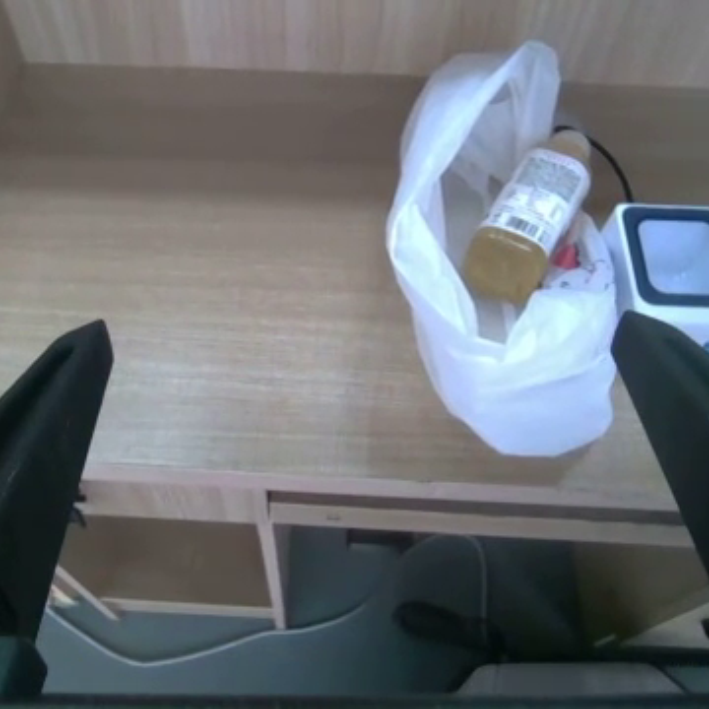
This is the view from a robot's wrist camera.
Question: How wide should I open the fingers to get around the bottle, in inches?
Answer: 2.0

